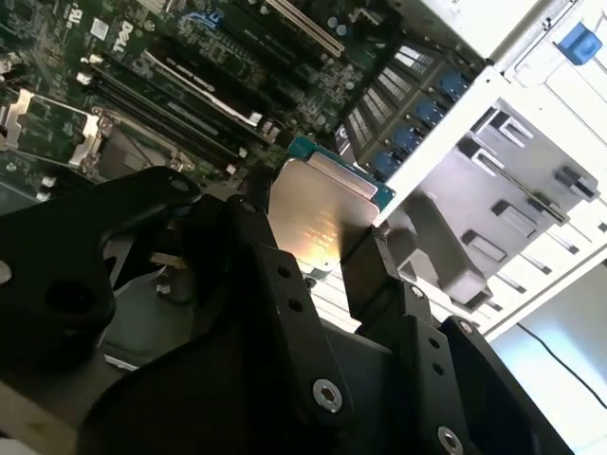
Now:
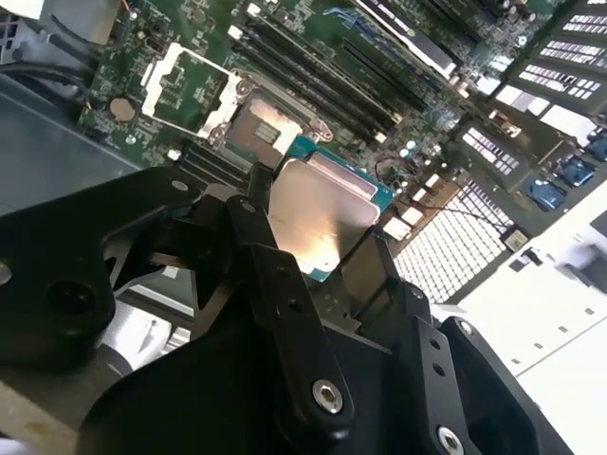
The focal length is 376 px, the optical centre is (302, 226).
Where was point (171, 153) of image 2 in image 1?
[44, 180]
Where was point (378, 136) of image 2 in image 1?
[229, 169]
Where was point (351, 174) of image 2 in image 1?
moved
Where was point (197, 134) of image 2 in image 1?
[67, 164]
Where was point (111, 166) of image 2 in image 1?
out of view
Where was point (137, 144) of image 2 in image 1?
[18, 171]
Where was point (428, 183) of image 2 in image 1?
hidden
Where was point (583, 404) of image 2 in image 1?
hidden
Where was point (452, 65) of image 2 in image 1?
[259, 115]
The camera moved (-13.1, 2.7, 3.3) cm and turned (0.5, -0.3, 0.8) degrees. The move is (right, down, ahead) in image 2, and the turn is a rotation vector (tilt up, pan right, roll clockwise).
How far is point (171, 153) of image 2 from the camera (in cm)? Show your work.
Same point in image 1: (44, 180)
Lens distortion: small
With the camera's turn undone = (44, 180) rotated by (-0.5, 0.3, -0.8) degrees = (47, 187)
Shift in x = 47 - 171 = -124 px
Pixels from centre = 47 - 302 = -255 px
Depth = (focal length * move right - pixels from centre * move ahead) / shift = (376 * (-13.1) - (-255) * 3.3) / (-124) = (-4925.6 - (-841.5)) / (-124) = -4084.1 / (-124) = 32.9 cm
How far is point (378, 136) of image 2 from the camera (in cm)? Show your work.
Same point in image 1: (229, 169)
Lens distortion: small
With the camera's turn undone = (229, 169) rotated by (-0.5, 0.3, -0.8) degrees = (230, 173)
Shift in x = 230 - 378 = -148 px
Pixels from centre = 230 - 302 = -72 px
Depth = (focal length * move right - pixels from centre * move ahead) / shift = (376 * (-13.1) - (-72) * 3.3) / (-148) = (-4925.6 - (-237.6)) / (-148) = -4688 / (-148) = 31.7 cm
